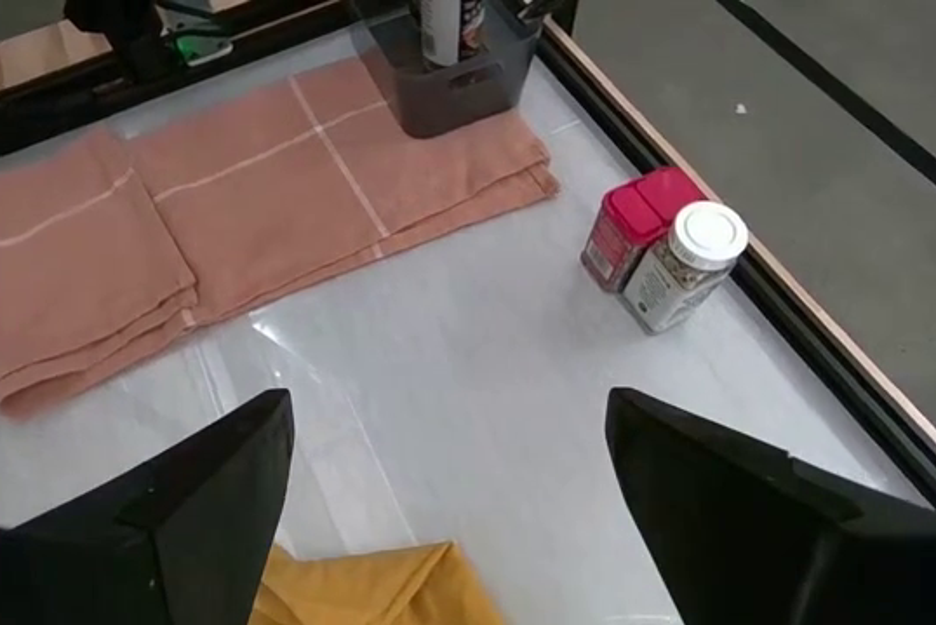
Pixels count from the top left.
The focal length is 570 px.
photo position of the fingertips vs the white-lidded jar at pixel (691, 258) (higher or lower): Lower.
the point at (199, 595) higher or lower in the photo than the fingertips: Lower.
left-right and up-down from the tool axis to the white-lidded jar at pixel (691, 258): 17.2 cm to the right and 3.5 cm down.
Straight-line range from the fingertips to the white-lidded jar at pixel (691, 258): 30.6 cm.
